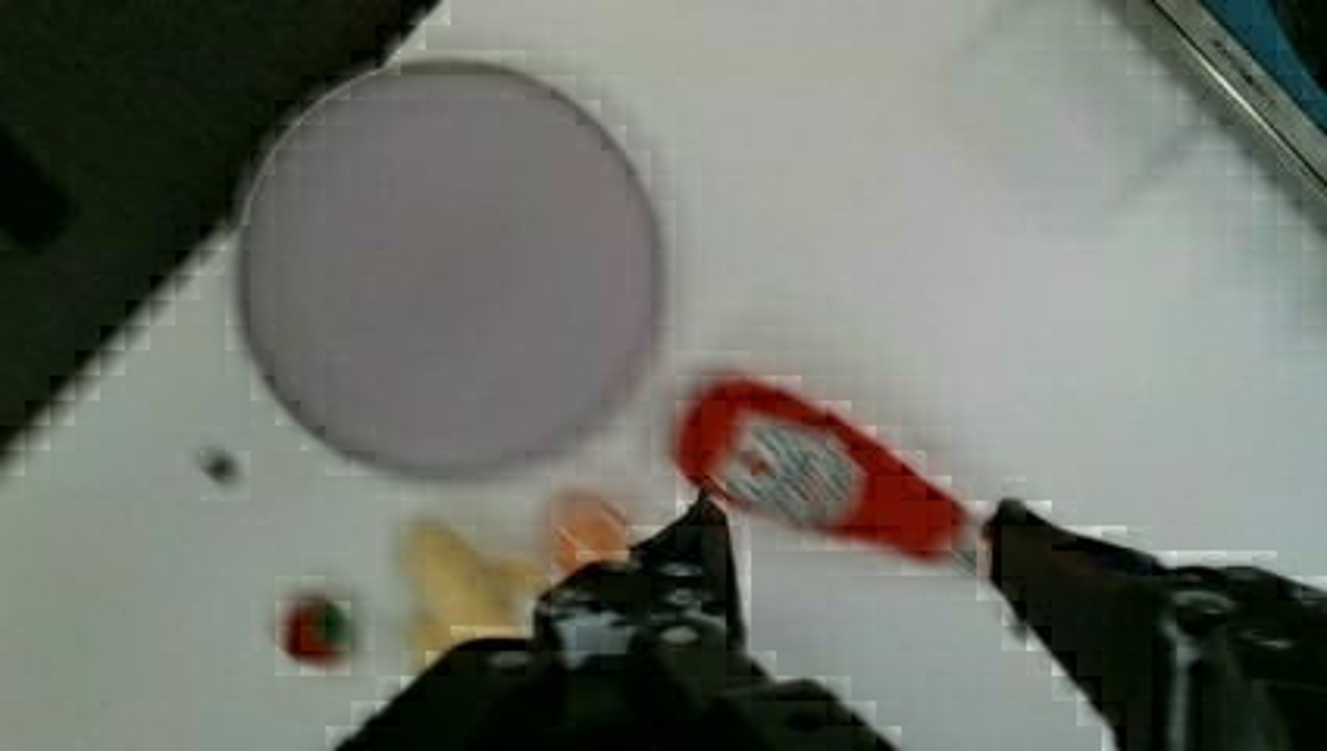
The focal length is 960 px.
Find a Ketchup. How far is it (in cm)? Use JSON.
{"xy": [821, 477], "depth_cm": 53.4}
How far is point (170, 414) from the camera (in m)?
0.538
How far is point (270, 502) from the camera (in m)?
0.547
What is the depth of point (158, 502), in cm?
54.2
